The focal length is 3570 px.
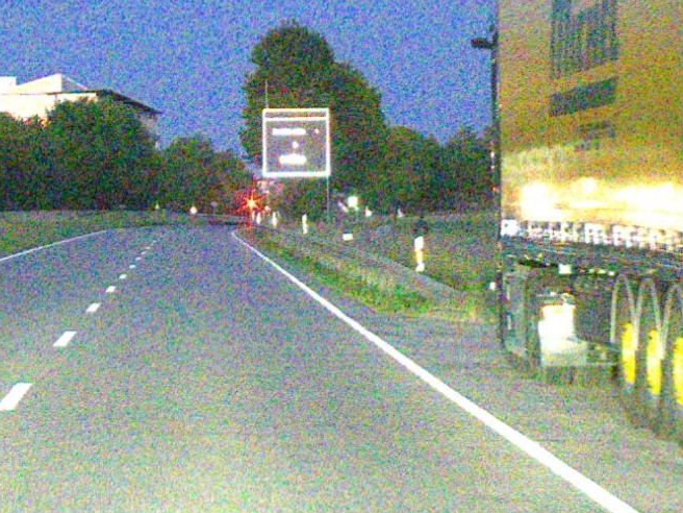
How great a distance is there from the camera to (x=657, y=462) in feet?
69.7

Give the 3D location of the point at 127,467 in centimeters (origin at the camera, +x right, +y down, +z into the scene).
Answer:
(-121, 119, 2023)

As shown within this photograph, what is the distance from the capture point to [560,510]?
58.7ft

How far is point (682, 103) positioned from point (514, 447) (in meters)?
2.38

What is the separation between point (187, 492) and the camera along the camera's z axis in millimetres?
18643

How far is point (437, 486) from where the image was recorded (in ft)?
63.1

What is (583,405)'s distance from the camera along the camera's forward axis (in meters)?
27.2

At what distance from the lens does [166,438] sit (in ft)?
74.7

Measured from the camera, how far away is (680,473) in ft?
66.2

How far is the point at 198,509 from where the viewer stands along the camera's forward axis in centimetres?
1750

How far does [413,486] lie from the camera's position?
756 inches

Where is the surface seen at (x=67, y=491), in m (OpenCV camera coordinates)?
(-1.44, 1.22, 18.66)

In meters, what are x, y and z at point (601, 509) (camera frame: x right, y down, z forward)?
(1.37, 1.32, 18.91)

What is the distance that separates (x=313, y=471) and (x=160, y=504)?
2.16 metres
